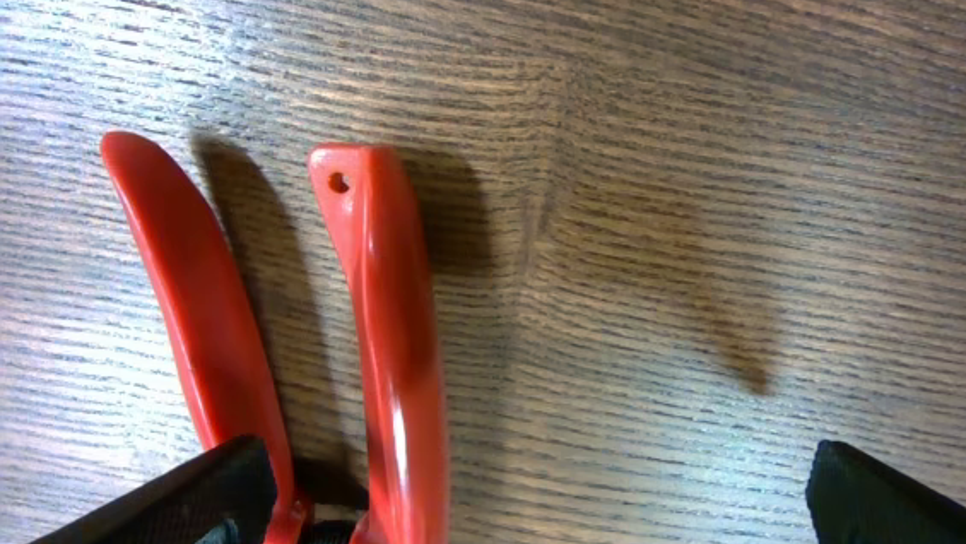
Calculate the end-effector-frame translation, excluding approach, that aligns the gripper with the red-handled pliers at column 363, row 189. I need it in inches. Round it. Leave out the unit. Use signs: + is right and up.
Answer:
(-1, 2)
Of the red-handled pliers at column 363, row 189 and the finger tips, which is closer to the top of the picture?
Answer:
the red-handled pliers at column 363, row 189
